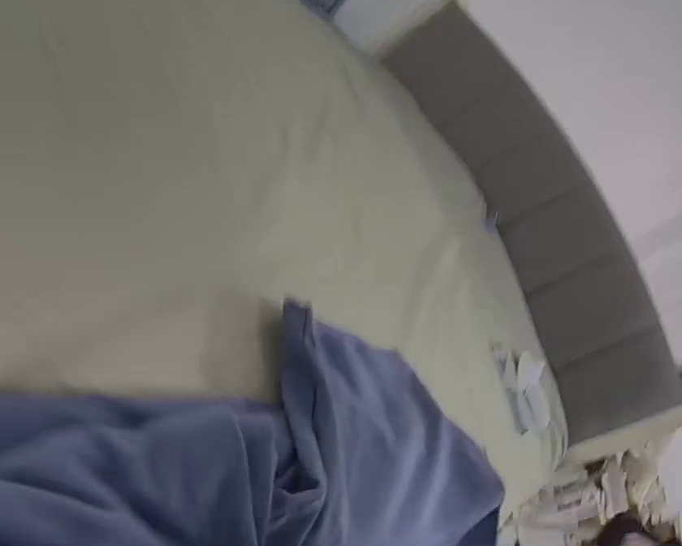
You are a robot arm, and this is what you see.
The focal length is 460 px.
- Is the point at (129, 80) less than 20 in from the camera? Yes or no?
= Yes.
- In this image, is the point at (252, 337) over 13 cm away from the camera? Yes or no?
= Yes.
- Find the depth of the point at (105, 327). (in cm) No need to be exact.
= 16
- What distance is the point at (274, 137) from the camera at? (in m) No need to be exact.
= 0.39
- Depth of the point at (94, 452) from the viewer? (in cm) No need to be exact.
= 13
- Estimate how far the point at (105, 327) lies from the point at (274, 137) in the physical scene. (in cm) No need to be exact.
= 26
